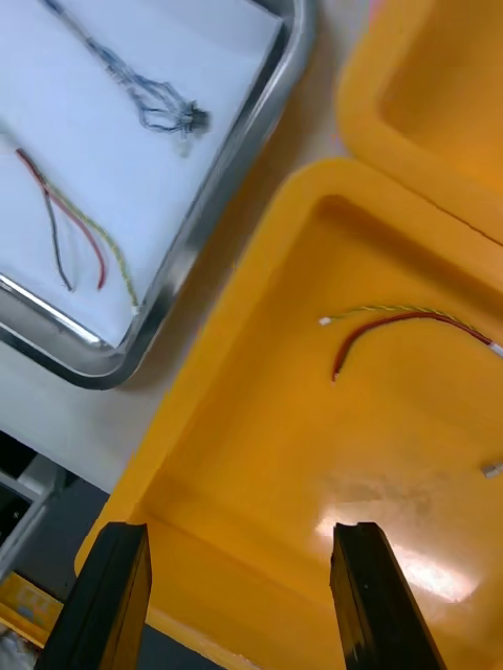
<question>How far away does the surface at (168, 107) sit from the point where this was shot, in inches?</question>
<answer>9.0 in</answer>
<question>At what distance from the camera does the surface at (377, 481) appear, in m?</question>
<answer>0.284 m</answer>
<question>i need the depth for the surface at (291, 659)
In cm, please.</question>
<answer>29.1 cm</answer>
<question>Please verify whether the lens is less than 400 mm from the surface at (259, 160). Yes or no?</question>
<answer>yes</answer>
